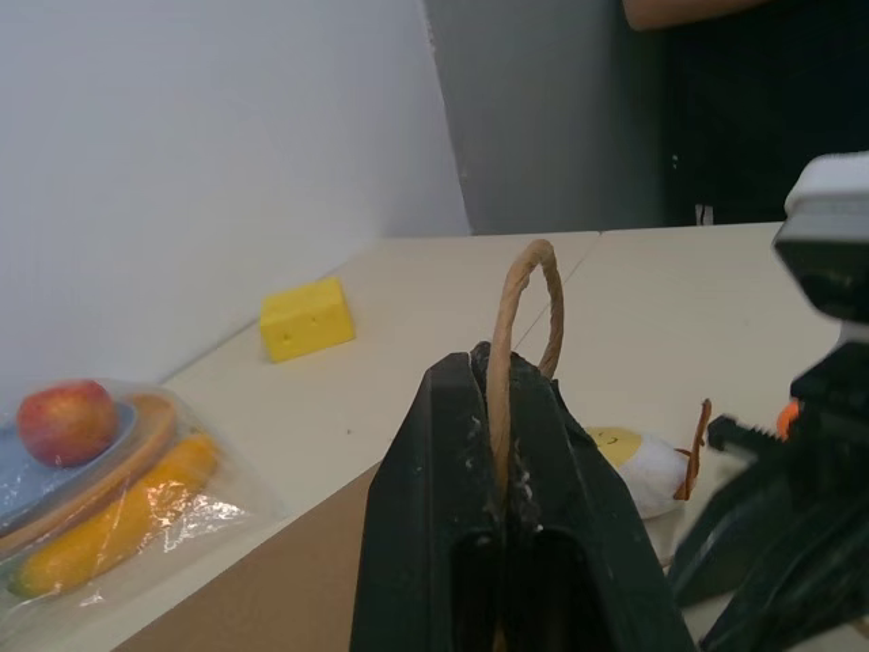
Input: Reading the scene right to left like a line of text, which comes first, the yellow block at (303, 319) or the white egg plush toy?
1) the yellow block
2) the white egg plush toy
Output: 2
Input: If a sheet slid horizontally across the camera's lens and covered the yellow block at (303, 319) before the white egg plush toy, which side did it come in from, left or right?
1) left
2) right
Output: 1
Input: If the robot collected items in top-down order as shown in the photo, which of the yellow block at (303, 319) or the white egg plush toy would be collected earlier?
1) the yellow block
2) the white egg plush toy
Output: 1
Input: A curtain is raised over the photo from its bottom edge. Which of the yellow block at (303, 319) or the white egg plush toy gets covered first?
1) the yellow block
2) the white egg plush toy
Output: 2
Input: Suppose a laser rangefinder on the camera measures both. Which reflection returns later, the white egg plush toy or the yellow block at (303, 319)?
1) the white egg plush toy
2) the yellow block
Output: 2
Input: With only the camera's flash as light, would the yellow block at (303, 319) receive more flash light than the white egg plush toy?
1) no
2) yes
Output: 1
